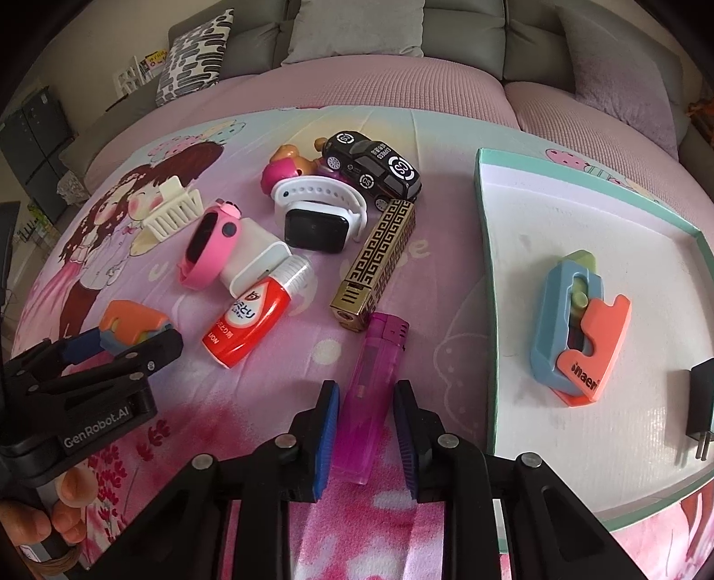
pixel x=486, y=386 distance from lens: 11.5 centimeters
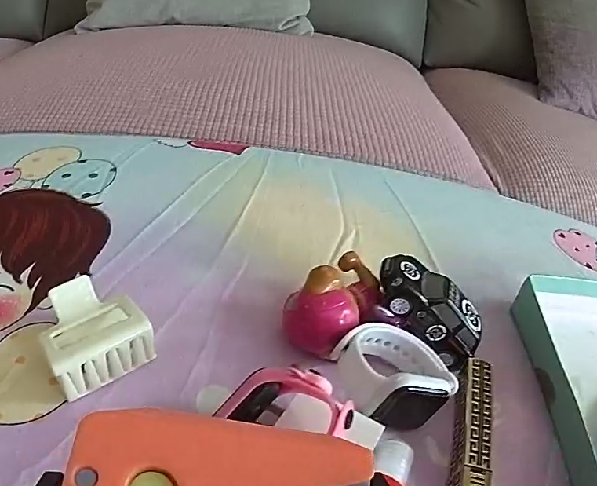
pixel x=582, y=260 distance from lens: 37.1 centimeters
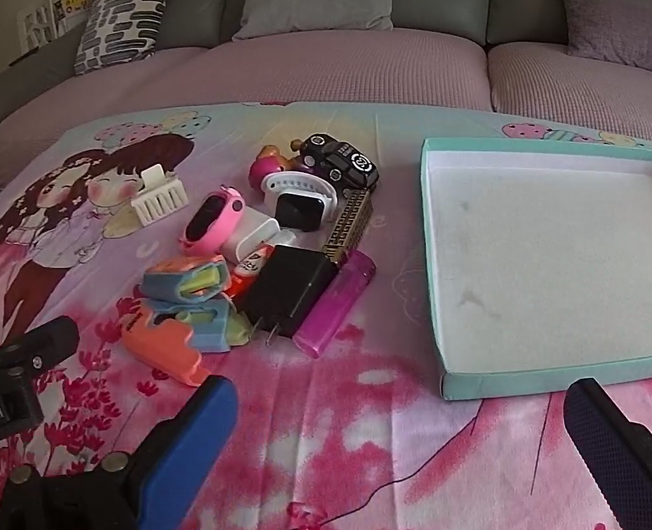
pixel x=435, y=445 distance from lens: 17.6 centimeters
